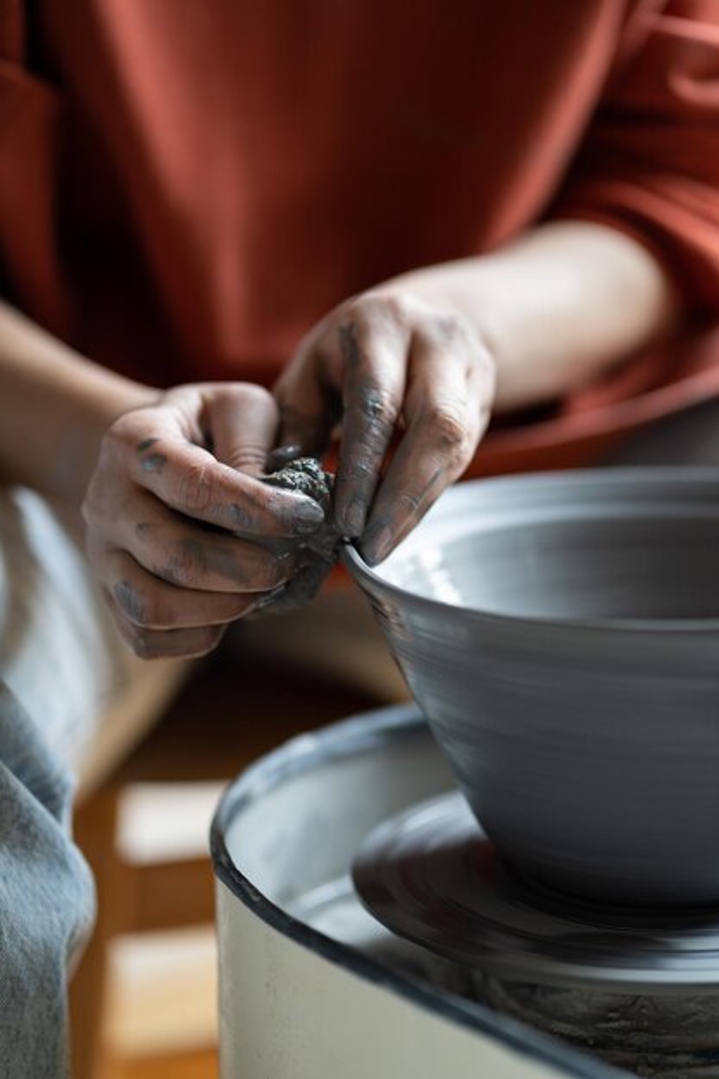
Prompt: Please report the distance between the lens and the lump of clay.
1) 0.14 metres
2) 0.25 metres
3) 0.45 metres
4) 0.79 metres
Response: 4

